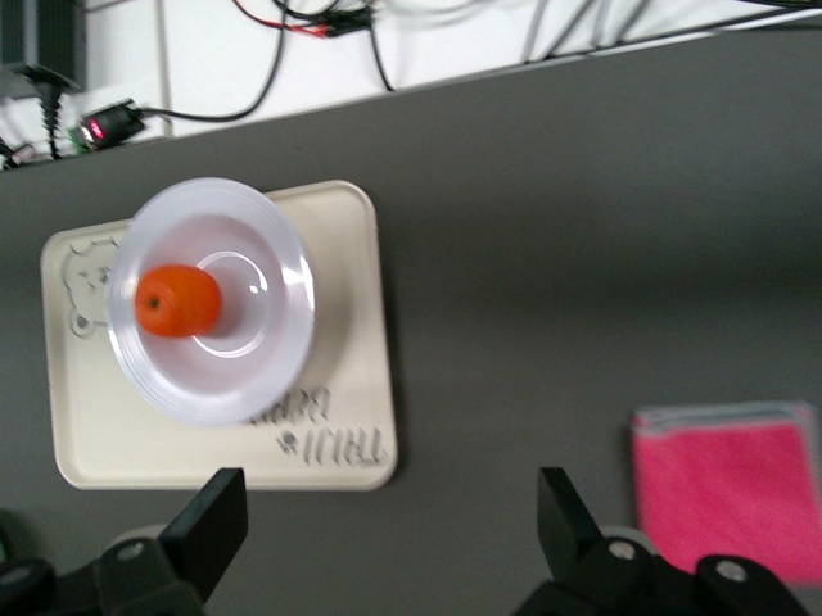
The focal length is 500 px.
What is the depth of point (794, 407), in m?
0.347
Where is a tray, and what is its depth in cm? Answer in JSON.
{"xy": [326, 436], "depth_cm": 44.7}
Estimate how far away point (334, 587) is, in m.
0.444
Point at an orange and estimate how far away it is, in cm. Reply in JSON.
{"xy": [177, 300], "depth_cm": 41.6}
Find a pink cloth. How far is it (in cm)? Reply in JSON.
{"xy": [723, 488], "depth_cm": 34.8}
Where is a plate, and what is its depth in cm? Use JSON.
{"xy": [224, 377], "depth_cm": 47.8}
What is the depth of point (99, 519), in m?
0.517
